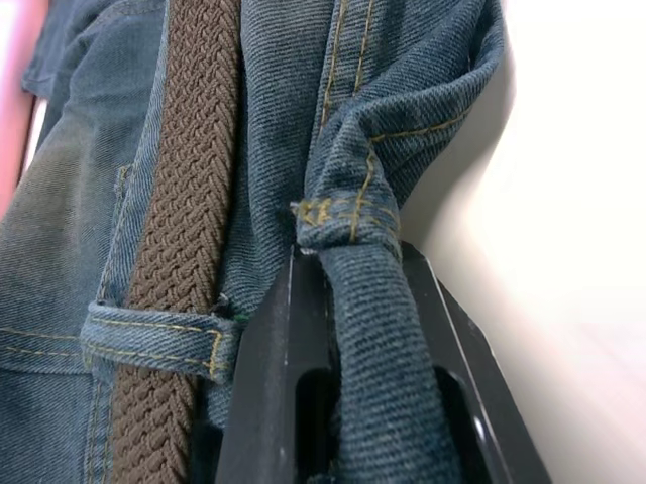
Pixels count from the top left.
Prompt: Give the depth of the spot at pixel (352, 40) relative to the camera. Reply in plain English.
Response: The distance from the camera to the spot at pixel (352, 40) is 93 mm.

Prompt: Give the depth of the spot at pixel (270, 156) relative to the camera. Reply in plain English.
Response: The distance from the camera to the spot at pixel (270, 156) is 92 mm.

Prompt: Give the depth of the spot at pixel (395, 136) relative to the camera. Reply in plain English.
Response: The distance from the camera to the spot at pixel (395, 136) is 82 mm.

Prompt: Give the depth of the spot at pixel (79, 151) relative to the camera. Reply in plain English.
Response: The distance from the camera to the spot at pixel (79, 151) is 150 mm.

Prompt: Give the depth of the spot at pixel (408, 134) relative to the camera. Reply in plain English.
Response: The distance from the camera to the spot at pixel (408, 134) is 83 mm.

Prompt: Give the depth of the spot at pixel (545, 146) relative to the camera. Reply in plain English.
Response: The distance from the camera to the spot at pixel (545, 146) is 86 mm.

